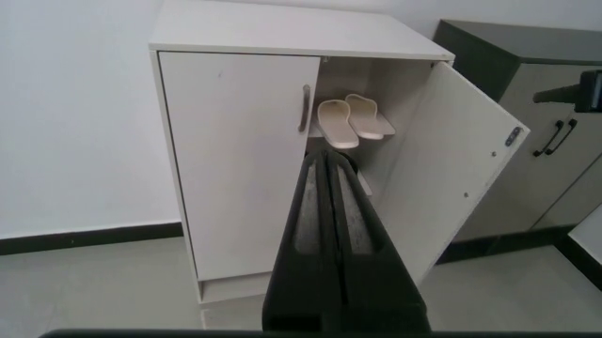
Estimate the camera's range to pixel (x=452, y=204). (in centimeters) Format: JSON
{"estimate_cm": 53.3}

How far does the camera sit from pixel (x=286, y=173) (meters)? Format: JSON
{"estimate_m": 0.579}

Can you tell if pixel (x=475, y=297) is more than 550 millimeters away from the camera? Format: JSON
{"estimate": true}

